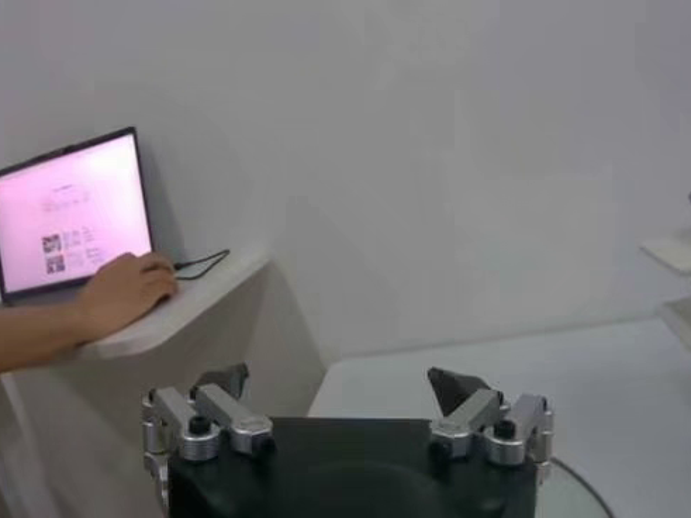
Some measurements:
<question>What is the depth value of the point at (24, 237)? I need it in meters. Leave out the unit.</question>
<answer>0.840</answer>
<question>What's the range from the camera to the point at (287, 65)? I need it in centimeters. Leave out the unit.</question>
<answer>71.2</answer>
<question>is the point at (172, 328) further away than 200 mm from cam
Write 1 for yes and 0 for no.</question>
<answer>1</answer>
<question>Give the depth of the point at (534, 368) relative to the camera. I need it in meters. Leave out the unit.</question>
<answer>0.605</answer>
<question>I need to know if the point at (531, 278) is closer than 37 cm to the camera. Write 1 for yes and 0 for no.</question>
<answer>0</answer>
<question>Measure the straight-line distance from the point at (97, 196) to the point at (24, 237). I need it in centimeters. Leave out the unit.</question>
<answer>19.2</answer>
